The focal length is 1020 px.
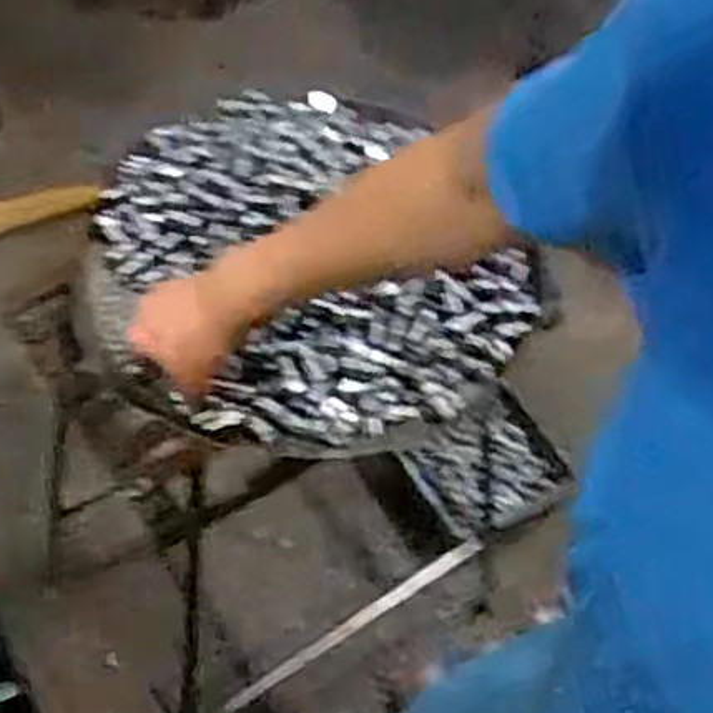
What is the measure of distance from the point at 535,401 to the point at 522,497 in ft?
0.451

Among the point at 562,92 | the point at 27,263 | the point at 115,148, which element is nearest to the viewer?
the point at 562,92

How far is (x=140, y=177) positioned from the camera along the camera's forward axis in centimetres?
87.6

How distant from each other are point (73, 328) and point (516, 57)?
211.2 centimetres

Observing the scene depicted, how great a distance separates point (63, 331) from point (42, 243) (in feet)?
3.379

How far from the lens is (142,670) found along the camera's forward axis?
1353mm

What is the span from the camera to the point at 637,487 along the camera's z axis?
0.348 m

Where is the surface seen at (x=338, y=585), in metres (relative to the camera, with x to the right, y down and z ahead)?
(-0.026, 0.317, 1.442)

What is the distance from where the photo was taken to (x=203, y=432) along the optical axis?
733 mm

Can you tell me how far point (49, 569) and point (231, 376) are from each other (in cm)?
77.8

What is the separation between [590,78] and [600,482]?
153 mm

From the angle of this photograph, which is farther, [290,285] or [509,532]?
[509,532]

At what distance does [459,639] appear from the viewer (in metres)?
1.404

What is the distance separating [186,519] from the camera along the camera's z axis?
2.435 ft

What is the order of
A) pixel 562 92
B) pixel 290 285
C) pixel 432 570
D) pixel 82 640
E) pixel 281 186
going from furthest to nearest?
1. pixel 82 640
2. pixel 432 570
3. pixel 281 186
4. pixel 290 285
5. pixel 562 92

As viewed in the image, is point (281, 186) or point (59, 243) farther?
point (59, 243)

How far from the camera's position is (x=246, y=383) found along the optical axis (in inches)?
29.58

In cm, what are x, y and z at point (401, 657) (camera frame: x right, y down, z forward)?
(5.8, 39.7, 139.2)

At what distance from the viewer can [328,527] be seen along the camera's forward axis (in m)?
1.469

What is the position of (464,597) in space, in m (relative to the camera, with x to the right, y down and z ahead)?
(0.140, 0.315, 1.379)

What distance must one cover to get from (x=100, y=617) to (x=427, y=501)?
18.49 inches

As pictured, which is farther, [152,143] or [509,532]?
[509,532]

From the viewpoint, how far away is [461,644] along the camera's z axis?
1403 mm
